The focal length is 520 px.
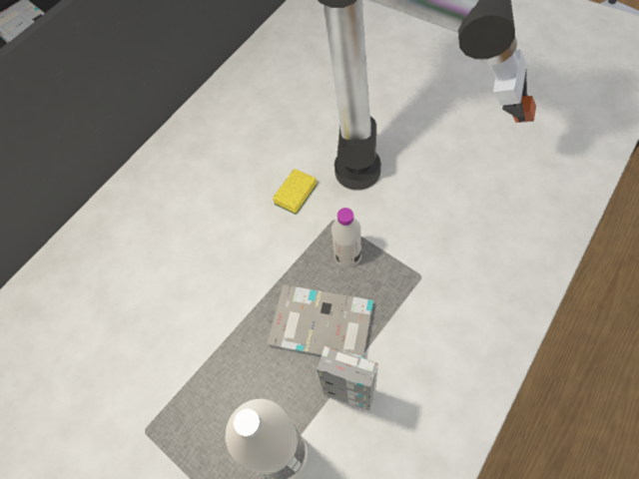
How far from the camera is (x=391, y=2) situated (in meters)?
0.744

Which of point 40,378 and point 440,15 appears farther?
point 40,378

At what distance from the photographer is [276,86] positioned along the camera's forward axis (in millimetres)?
1319

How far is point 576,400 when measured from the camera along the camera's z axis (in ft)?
5.673

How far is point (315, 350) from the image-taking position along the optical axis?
37.78 inches

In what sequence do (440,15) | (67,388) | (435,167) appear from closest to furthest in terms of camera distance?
(440,15), (67,388), (435,167)

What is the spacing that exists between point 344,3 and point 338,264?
0.500 meters

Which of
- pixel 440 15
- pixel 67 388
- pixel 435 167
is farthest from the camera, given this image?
pixel 435 167

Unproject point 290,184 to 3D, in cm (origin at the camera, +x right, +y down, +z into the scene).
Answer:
(-6.4, -12.1, 113.5)

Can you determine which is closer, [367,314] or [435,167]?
[367,314]

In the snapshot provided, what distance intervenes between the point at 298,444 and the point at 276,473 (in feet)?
0.163

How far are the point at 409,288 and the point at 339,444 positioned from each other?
32.0 centimetres

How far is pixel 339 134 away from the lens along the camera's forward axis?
1066 millimetres

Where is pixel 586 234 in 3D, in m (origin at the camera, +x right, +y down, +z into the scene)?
(0.542, -0.011, 1.055)

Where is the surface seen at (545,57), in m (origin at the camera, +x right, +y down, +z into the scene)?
(0.565, -0.455, 1.299)

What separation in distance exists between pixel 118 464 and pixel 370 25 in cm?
119.5

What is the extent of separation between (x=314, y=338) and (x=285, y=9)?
0.970m

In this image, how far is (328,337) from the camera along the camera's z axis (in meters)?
0.970

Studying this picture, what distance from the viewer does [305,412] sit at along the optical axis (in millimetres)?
924

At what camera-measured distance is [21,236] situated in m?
1.075

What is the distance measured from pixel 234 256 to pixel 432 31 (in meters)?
0.809

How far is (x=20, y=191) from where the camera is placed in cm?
102.4
